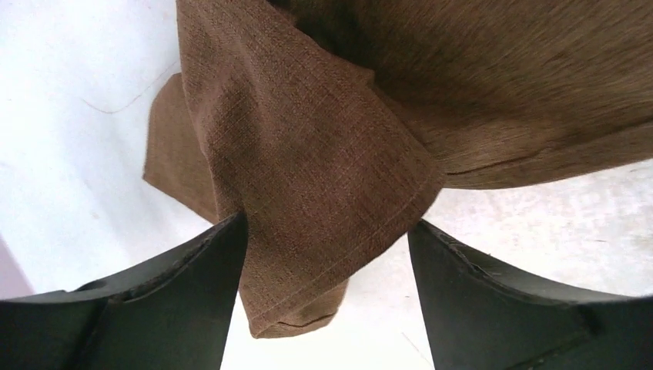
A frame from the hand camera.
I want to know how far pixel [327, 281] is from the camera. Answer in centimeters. Approx. 14.0 cm
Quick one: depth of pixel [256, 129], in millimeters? Approx. 148 mm
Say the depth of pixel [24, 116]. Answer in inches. Approx. 12.0 in
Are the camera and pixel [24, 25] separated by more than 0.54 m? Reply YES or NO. NO
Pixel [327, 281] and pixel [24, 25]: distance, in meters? Approx. 0.332 m
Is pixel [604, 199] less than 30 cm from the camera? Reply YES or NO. YES
